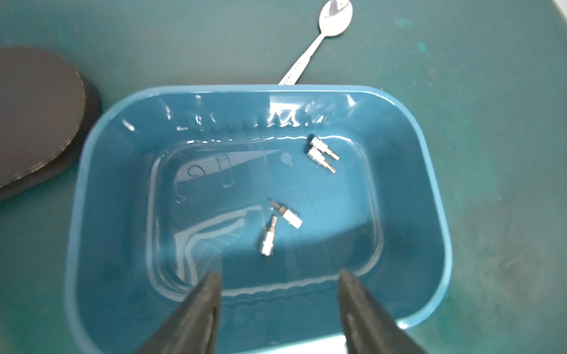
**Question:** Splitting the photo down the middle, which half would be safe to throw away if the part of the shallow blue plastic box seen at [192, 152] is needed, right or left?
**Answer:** Right

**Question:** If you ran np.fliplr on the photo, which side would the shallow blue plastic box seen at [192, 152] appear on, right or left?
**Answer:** Right

